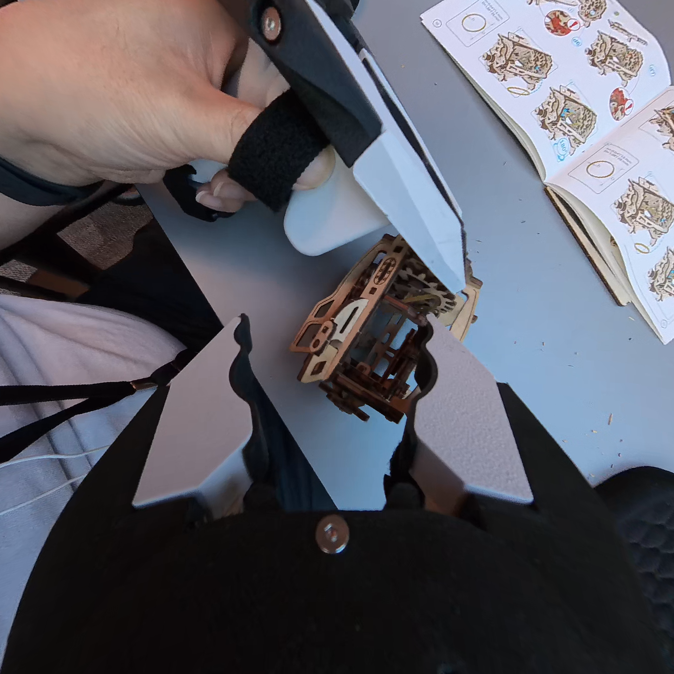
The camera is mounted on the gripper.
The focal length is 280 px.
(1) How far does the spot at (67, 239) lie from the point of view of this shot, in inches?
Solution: 33.6
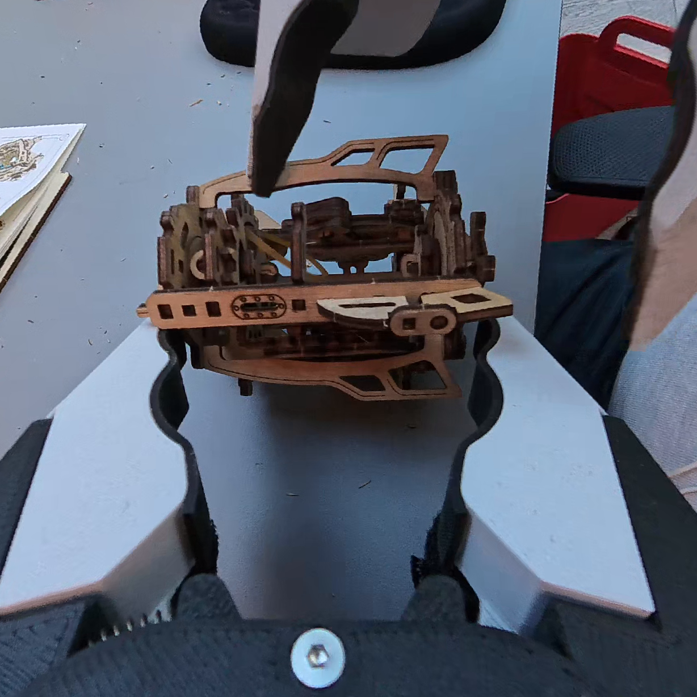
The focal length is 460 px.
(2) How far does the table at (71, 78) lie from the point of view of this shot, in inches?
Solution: 11.9
